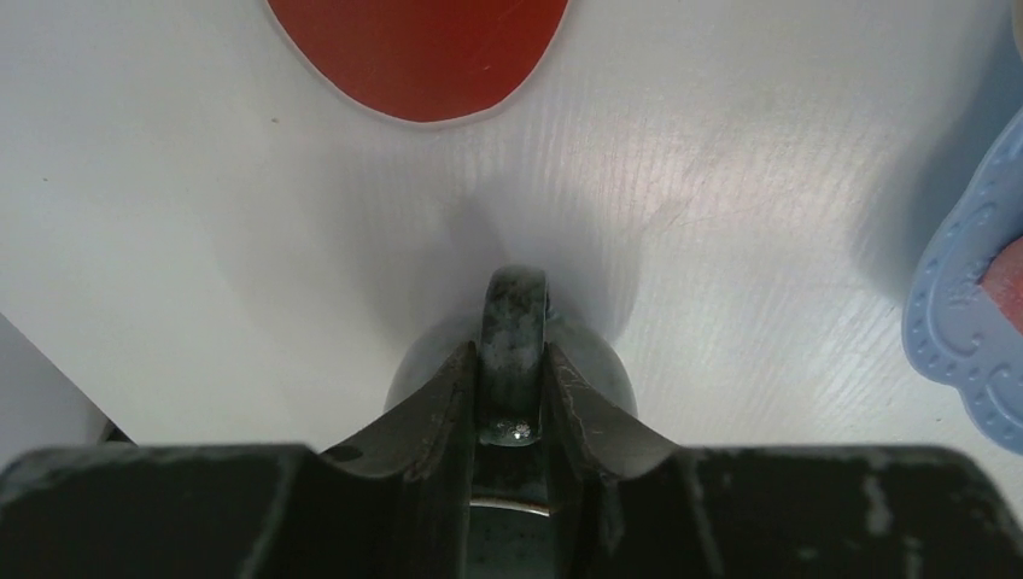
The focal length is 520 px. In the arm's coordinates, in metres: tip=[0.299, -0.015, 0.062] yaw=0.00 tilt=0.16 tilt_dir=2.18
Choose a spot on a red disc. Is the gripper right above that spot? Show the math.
Red disc: at (427, 59)
Going straight down, the gripper lands at: (508, 352)
Error right in the picture ≈ -0.027 m
Error up in the picture ≈ 0.064 m
Picture right, in the arm's axes = (cos(yaw), sin(yaw)) = (cos(0.00), sin(0.00)) = (1.000, 0.000)
Picture up, in the arm's axes = (-sin(yaw), cos(yaw)) = (0.000, 1.000)
Move = error right × picture right + error up × picture up = -0.027 × (1.000, 0.000) + 0.064 × (0.000, 1.000) = (-0.027, 0.064) m
New position = tip + move = (0.299, -0.015) + (-0.027, 0.064) = (0.272, 0.049) m
Distance to move = √((-0.027)² + 0.064²) = 0.069 m
Lined up (within 0.02 m)? 0.069 ≥ 0.02, so no
